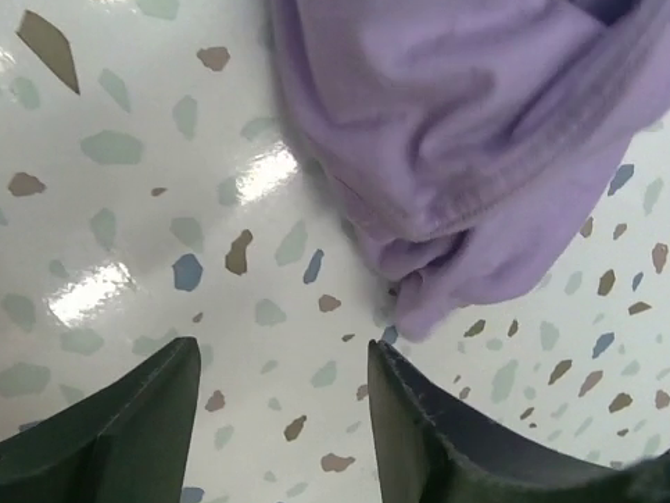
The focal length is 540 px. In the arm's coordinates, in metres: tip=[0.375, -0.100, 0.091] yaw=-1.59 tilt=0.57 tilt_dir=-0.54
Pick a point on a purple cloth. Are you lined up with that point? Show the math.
Purple cloth: pixel (473, 67)
Spot straight below the gripper: (228, 254)
Offset right in the image ≈ 0.068 m
Offset up in the image ≈ 0.072 m
Image right, in the arm's axes = (cos(yaw), sin(yaw)) = (cos(-1.59), sin(-1.59)) = (-0.019, -1.000)
Image up, in the arm's axes = (-sin(yaw), cos(yaw)) = (1.000, -0.019)
Move = offset right × image right + offset up × image up = 0.068 × (-0.019, -1.000) + 0.072 × (1.000, -0.019) = (0.071, -0.069) m
Target = tip + move = (0.375, -0.100) + (0.071, -0.069) = (0.446, -0.169) m
Length of the move = √(0.071² + (-0.069)²) = 0.099 m
Lined up (within 0.02 m)? 0.099 ≥ 0.02, so no
